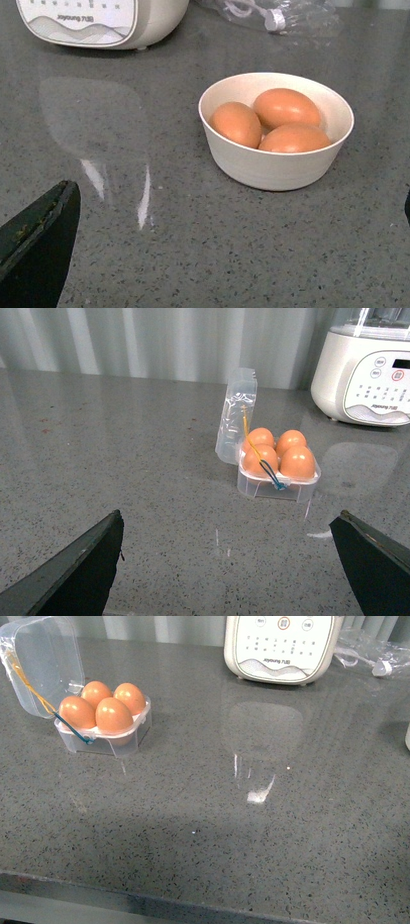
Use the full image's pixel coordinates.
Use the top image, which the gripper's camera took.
1. How far is it, along the gripper's heading, from the fingertips to the white bowl at x=283, y=167?
a) 0.22 m b) 0.05 m c) 0.09 m d) 0.14 m
d) 0.14 m
2. The gripper must shift which way to line up with the white bowl at x=283, y=167, left or right?
a) left b) right
b) right
